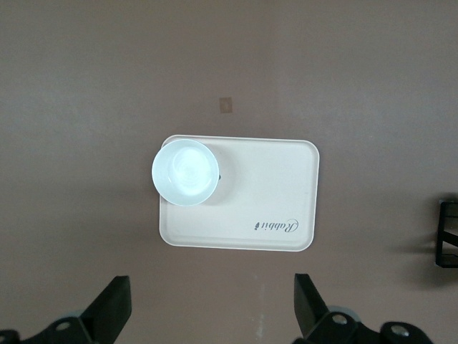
<question>I'd like to know the width of the white bowl. No need to be exact.</question>
<answer>Something like 0.12 meters.</answer>
